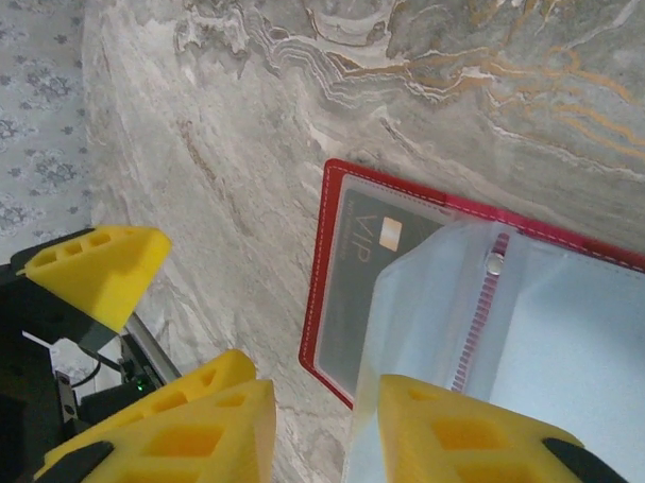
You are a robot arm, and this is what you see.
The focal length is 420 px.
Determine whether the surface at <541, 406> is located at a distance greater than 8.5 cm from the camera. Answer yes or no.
Yes

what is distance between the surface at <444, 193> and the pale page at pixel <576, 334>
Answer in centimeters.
5.6 cm

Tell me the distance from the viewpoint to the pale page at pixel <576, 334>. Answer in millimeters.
114 mm

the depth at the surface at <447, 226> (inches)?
5.2 in

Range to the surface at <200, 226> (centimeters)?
29.8 cm

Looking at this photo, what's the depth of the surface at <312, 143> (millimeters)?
190 mm

